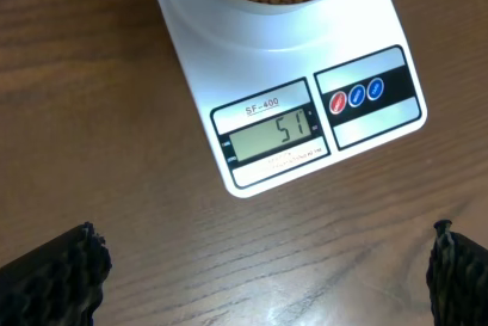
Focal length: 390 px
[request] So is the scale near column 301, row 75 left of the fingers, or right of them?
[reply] right
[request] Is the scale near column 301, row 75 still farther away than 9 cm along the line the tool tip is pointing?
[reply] Yep.
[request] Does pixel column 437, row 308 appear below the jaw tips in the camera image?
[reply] Yep.
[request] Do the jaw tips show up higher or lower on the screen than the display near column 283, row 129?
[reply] Lower.
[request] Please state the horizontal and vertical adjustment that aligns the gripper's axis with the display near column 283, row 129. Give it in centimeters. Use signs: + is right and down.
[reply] [0.8, 4.9]
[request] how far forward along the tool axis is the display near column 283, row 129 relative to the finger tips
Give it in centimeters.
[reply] 15.7
